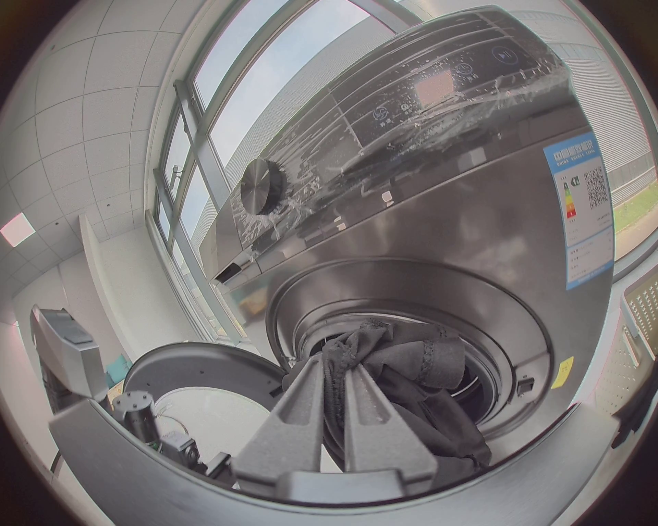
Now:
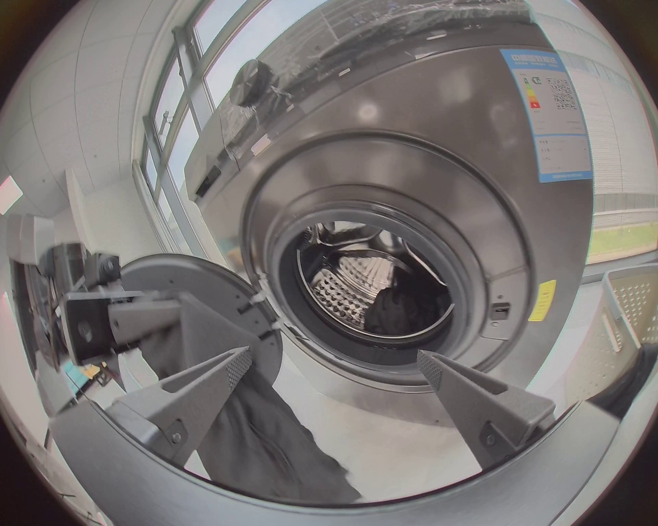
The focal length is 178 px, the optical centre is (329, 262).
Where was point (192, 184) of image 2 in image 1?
[211, 272]
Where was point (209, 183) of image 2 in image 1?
[230, 274]
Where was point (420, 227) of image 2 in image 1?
[452, 337]
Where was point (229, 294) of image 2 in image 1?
[260, 380]
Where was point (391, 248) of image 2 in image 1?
hidden
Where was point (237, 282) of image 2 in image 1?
[267, 366]
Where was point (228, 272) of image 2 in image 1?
[256, 357]
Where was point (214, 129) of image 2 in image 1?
[229, 226]
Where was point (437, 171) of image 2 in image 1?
[471, 293]
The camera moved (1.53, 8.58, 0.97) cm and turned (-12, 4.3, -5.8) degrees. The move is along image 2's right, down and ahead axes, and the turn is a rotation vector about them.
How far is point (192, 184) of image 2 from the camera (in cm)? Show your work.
Match in image 1: (211, 272)
Lens distortion: too large to triangulate
Estimated depth ≈ 29.0 cm
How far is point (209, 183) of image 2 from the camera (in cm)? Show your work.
Match in image 1: (230, 274)
Lens distortion: too large to triangulate
Estimated depth ≈ 26.6 cm
